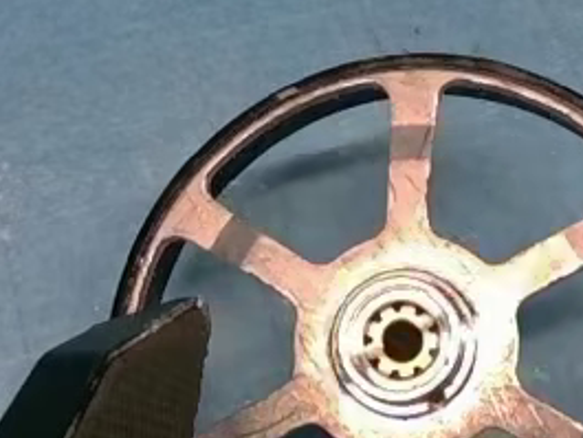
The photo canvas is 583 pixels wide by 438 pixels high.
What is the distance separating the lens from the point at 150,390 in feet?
0.291

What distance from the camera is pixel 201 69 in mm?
160

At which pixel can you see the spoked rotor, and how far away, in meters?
(427, 368), 0.103 meters

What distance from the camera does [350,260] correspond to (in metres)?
0.107

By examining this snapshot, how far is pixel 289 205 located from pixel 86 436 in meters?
0.080

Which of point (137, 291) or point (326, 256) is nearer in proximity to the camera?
point (137, 291)

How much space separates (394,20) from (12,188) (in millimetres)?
74

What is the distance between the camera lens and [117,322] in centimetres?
9.6

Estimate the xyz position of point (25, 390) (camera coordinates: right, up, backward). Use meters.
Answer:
(-0.023, -0.015, -0.081)

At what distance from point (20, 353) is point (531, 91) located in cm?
8.7

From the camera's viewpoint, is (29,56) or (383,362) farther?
(29,56)

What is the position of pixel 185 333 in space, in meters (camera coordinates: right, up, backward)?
(-0.011, -0.013, -0.099)

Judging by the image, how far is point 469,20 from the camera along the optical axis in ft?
0.539

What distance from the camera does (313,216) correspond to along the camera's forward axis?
15.0 centimetres

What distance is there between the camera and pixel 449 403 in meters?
0.102

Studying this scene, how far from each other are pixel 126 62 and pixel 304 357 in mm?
77

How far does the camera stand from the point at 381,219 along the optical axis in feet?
0.489
